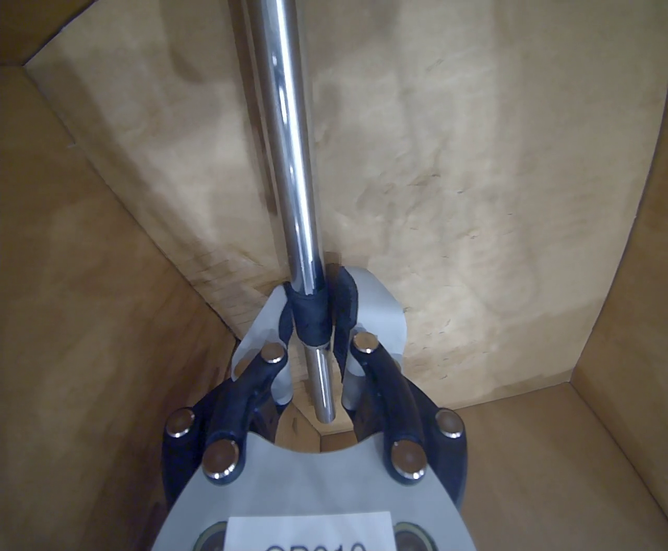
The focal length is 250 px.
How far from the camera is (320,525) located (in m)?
0.053

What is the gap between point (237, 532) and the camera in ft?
0.170

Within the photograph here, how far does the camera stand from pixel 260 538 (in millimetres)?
51

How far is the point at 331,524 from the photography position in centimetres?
5.3

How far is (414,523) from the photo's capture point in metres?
0.055
